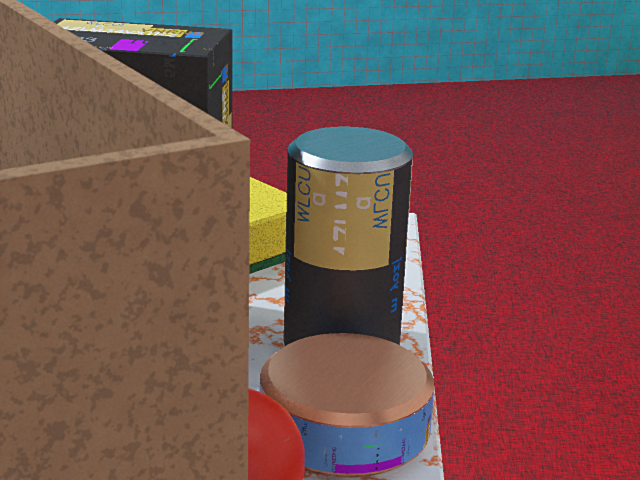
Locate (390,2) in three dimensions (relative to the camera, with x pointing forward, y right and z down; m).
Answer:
(3.438, 0.215, -0.723)

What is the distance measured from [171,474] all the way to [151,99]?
0.106 meters

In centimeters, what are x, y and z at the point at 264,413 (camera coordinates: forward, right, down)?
(47.0, -2.3, 7.2)

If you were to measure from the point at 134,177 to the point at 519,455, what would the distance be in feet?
4.898

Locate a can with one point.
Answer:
(353,401)

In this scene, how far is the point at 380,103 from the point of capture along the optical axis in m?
3.348

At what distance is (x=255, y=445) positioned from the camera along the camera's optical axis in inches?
18.02

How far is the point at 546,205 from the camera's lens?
8.629 ft

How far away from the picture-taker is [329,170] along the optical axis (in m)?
0.567

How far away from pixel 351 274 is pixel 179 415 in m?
0.287

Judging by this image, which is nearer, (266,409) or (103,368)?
(103,368)

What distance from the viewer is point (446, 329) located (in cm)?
204.8

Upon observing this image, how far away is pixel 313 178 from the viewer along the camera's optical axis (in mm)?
572

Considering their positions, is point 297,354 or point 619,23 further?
point 619,23

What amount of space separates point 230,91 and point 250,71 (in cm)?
281.9

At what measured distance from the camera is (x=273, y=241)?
2.401 ft

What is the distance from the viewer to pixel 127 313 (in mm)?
286

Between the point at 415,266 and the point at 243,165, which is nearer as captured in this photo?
the point at 243,165
